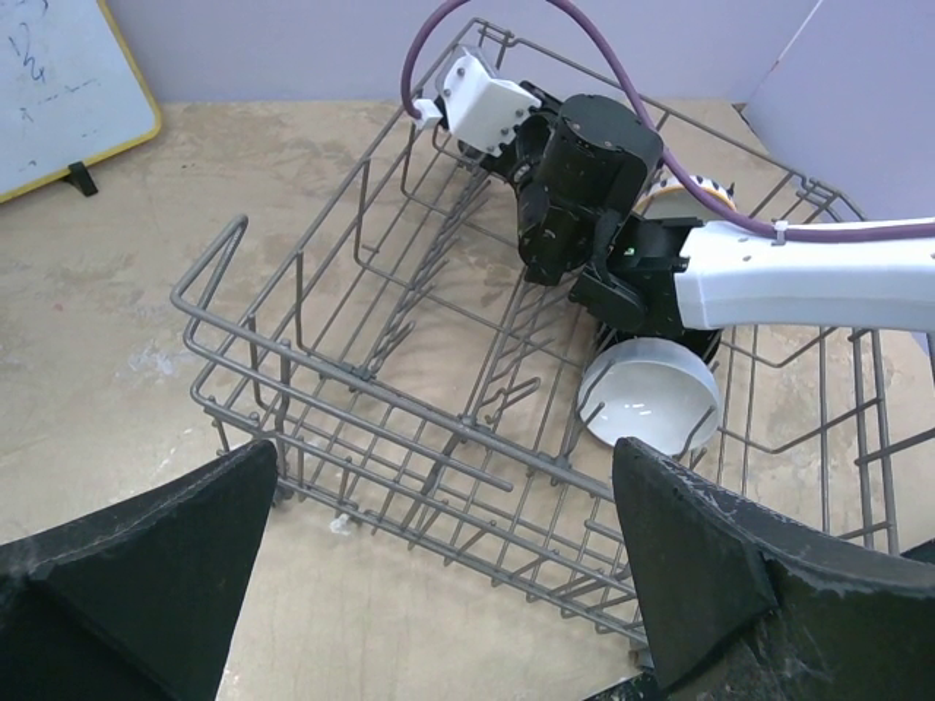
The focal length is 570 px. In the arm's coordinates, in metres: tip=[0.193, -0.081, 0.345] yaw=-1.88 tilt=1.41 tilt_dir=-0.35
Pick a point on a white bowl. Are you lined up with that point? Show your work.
White bowl: pixel (658, 387)
Where the gripper would land if lowered vertically: (362, 626)
Gap right in the picture ≈ 0.226 m
Gap up in the picture ≈ 0.178 m
Picture right, in the arm's axes = (cos(yaw), sin(yaw)) = (cos(-1.88), sin(-1.88)) = (-0.304, -0.953)
Picture up, in the arm's axes = (-sin(yaw), cos(yaw)) = (0.953, -0.304)
Move = gap right * picture right + gap up * picture up = 0.226 * (-0.304, -0.953) + 0.178 * (0.953, -0.304) = (0.101, -0.269) m
Target = tip + move = (0.193, -0.081) + (0.101, -0.269) = (0.294, -0.350) m
Distance to move = sqrt(0.101^2 + (-0.269)^2) = 0.287 m
Lined up (within 0.02 m)? 0.287 >= 0.02, so no
